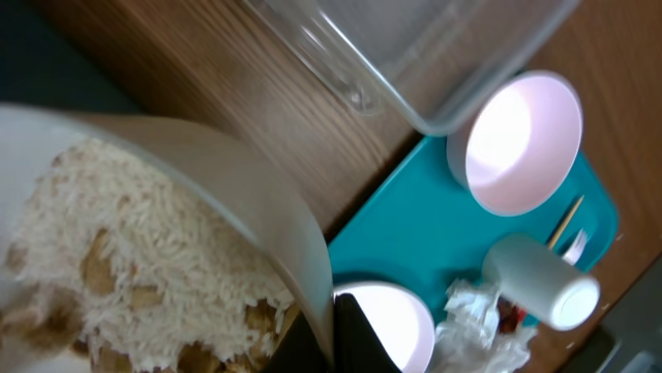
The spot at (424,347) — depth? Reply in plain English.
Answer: 14.5 inches, roughly.
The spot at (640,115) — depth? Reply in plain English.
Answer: 15.1 inches, roughly.
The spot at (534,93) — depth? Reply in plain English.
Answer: 11.2 inches, roughly.
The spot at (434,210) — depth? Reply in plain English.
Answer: 13.2 inches, roughly.
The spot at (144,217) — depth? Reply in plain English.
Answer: 4.4 inches, roughly.
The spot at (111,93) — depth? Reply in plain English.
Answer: 8.9 inches, roughly.
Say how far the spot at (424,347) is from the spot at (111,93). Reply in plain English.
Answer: It's about 14.8 inches.
